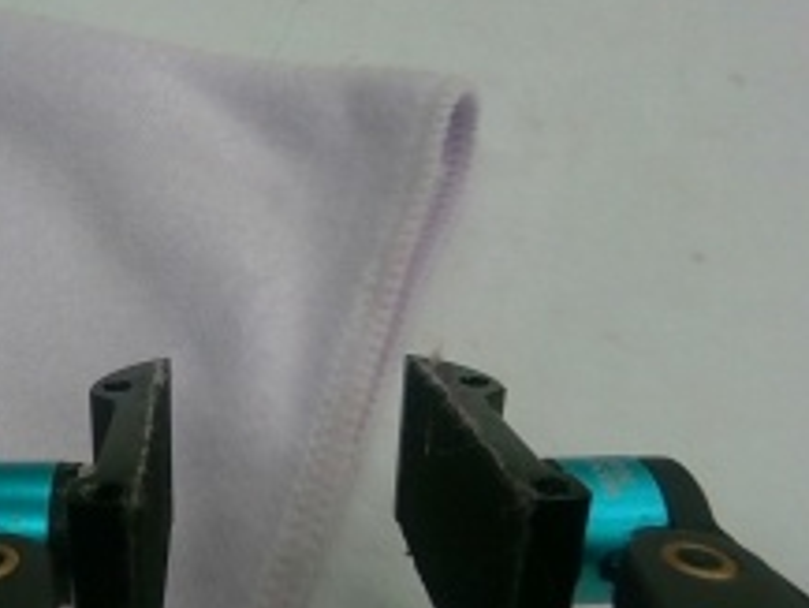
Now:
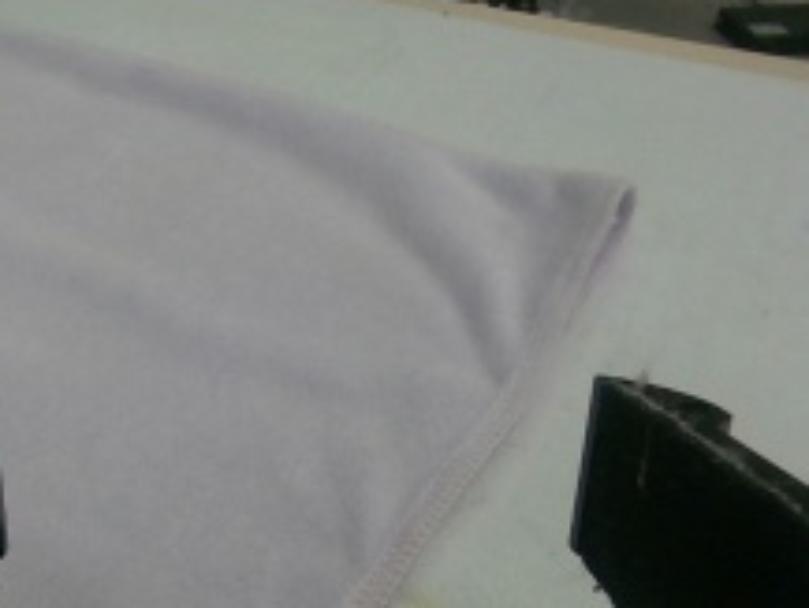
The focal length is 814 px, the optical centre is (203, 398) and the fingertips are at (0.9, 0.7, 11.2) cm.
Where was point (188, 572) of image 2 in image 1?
out of view
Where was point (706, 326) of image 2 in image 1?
[613, 300]
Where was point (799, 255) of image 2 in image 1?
[733, 138]
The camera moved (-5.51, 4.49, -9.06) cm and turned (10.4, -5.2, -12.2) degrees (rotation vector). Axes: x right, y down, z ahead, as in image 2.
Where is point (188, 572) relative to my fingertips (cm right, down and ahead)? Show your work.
Same point in image 1: out of view, so can't triangulate
Estimated depth ~ 17.9 cm
Right of the camera = (x - centre x) * depth / focal length = (188 - 203) * 17.9 / 814 = -0.3 cm
Down from the camera = (y - centre y) * depth / focal length = (572 - 398) * 17.9 / 814 = 3.8 cm
From the fingertips = (right, down, depth) - fingertips = (-0.3, 3.8, 17.9) - (0.9, 0.7, 11.2) = (-1.2, 3.1, 6.7) cm
Would closing now pinch that exact spot? no
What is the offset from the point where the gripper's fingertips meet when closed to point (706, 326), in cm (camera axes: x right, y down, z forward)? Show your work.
Same point in image 1: (613, 300)
Lens distortion: small
Without the rotation = (613, 300) rotated by (-10.4, 5.2, 12.2) degrees = (708, 548)
Disparity in y = 548 - 326 = 222 px
Pixels from centre = 548 - 398 = 150 px
Depth = (focal length * move down - pixels from centre * move ahead) / disparity = (814 * 4.49 - 150 * (-9.06)) / 222 = (3654.86 - (-1359)) / 222 = 5013.86 / 222 = 22.6 cm
Right of the camera = (x - centre x) * depth / focal length = (706 - 203) * 22.6 / 814 = 14.0 cm
Down from the camera = (y - centre y) * depth / focal length = (326 - 398) * 22.6 / 814 = -2.0 cm
From the fingertips = (right, down, depth) - fingertips = (14.0, -2.0, 22.6) - (0.9, 0.7, 11.2) = (13.1, -2.7, 11.4) cm
Would closing now pinch that exact spot? no
